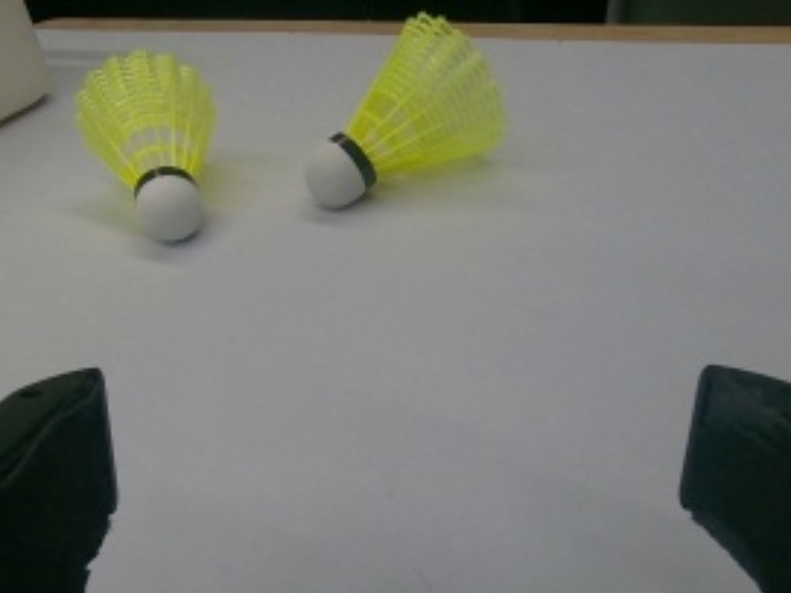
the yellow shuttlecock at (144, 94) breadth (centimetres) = 6
